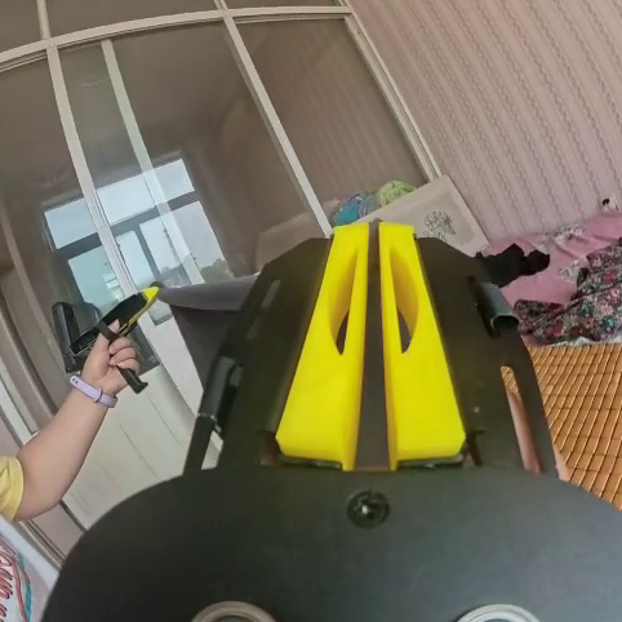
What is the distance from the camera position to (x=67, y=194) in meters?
1.45

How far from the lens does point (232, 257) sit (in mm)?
1758

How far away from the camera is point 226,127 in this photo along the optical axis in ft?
5.65

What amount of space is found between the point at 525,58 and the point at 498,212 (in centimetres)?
91.7

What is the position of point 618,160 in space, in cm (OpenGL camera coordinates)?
(147.8, 64.9, -123.3)

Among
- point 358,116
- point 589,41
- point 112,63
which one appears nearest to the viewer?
point 589,41

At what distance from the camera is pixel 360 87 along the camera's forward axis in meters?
2.04

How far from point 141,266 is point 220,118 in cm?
85.8

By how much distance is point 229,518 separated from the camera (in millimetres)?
53

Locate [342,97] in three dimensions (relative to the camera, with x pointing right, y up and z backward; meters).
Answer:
(0.169, 1.323, -2.011)

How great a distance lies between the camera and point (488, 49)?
1.43 meters

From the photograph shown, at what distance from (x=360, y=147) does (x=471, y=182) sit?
0.73m

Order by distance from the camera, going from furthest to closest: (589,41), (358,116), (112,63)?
1. (358,116)
2. (112,63)
3. (589,41)

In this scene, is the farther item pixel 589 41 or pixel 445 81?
pixel 445 81

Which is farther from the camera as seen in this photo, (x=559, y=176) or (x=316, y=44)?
(x=316, y=44)

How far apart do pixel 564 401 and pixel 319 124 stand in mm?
1906

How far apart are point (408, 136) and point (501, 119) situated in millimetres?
642

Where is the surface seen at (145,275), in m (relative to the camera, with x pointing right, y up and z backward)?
(-0.742, 0.128, -1.561)

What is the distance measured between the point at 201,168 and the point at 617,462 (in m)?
1.90

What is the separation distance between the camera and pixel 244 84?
5.691ft

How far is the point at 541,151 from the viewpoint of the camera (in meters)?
1.53

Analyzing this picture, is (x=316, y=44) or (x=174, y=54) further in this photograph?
(x=316, y=44)

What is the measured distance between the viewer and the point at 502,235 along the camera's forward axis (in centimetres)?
198.1
